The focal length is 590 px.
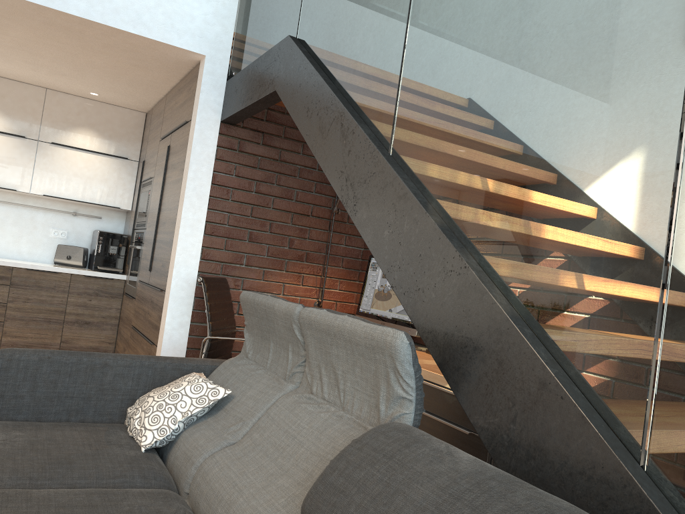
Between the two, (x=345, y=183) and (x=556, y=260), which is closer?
(x=556, y=260)

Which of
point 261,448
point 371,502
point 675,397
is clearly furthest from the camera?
point 261,448

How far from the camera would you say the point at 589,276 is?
4.17ft

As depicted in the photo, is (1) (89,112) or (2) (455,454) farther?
(1) (89,112)

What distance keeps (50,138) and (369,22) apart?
4.02m

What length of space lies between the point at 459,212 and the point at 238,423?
1050mm

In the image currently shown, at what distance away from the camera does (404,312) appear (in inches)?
139

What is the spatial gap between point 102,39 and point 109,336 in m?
2.66

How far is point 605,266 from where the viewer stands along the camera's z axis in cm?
124

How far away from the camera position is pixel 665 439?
1078 millimetres

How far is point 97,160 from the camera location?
5476 millimetres

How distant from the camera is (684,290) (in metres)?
1.08

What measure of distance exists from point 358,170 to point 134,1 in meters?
2.35

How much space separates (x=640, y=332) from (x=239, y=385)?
155 cm

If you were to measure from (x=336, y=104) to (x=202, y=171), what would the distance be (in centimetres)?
172

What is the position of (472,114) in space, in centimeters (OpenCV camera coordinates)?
(37, -40, 169)

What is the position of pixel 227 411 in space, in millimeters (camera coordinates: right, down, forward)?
(-423, 571, 2187)

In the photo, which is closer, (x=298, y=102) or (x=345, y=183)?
(x=345, y=183)

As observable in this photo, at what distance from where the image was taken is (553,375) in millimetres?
1261

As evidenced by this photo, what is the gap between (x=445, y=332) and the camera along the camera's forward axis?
1590 mm

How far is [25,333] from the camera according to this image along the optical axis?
5.01 m

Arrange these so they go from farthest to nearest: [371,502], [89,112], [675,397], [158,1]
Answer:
[89,112], [158,1], [371,502], [675,397]

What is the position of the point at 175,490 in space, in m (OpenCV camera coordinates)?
(-0.54, 0.75, 1.92)
